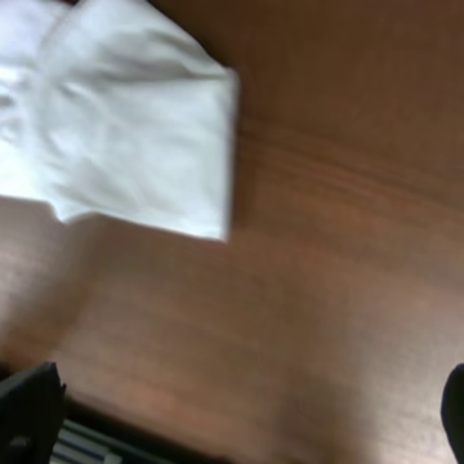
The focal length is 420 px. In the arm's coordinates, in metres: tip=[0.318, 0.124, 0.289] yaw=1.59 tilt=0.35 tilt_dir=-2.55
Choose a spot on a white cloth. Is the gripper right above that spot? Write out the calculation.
White cloth: at (68, 115)
Where the gripper would land: (318, 226)
Offset right in the picture ≈ -0.240 m
Offset up in the picture ≈ 0.105 m
Picture right, in the arm's axes = (cos(yaw), sin(yaw)) = (cos(1.59), sin(1.59)) = (-0.019, 1.000)
Picture up, in the arm's axes = (-sin(yaw), cos(yaw)) = (-1.000, -0.019)
Move = offset right × picture right + offset up × picture up = -0.240 × (-0.019, 1.000) + 0.105 × (-1.000, -0.019) = (-0.100, -0.242) m
Target = tip + move = (0.318, 0.124) + (-0.100, -0.242) = (0.218, -0.118) m
Length of the move = √((-0.100)² + (-0.242)²) = 0.262 m
Lined up (within 0.02 m)? 0.262 ≥ 0.02, so no
